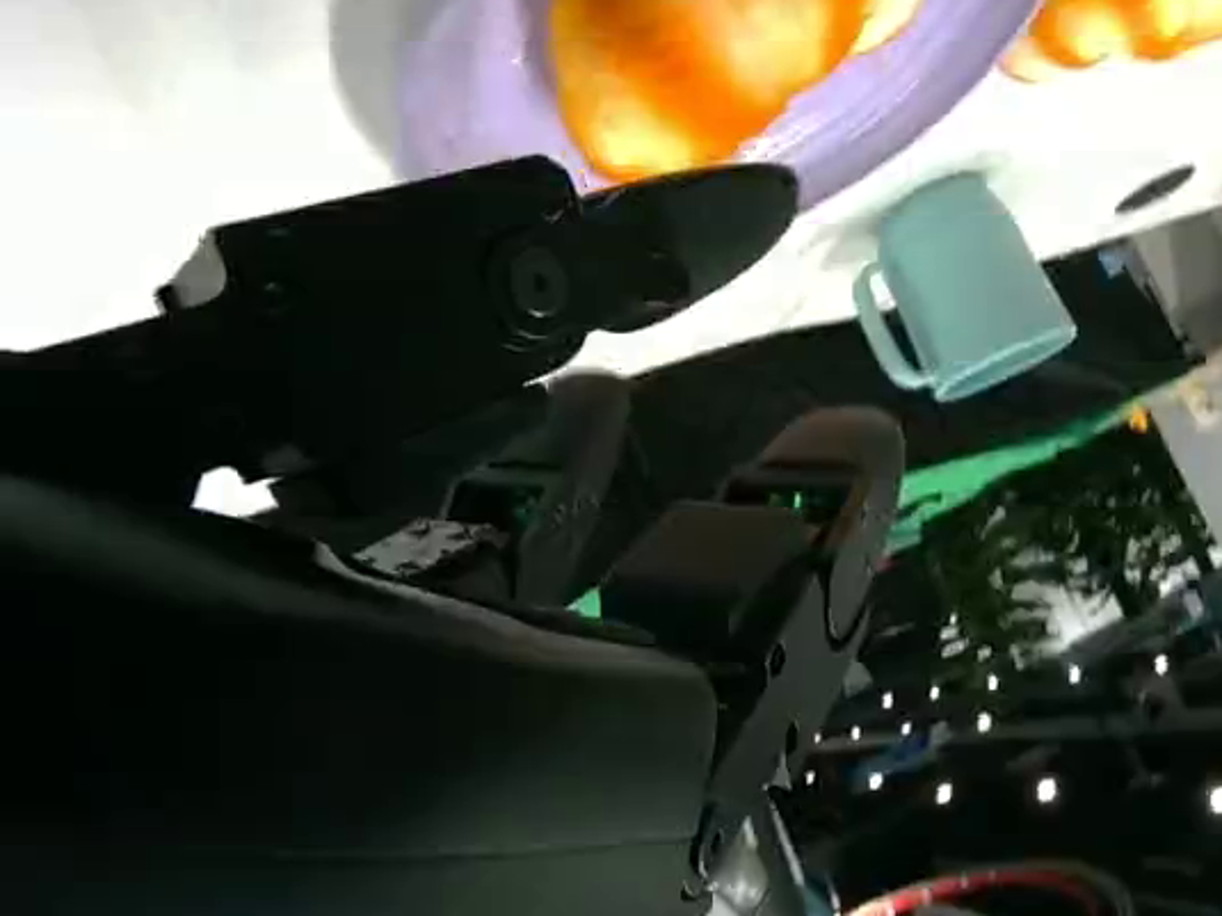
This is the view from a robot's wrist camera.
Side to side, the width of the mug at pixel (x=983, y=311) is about 95 millimeters.
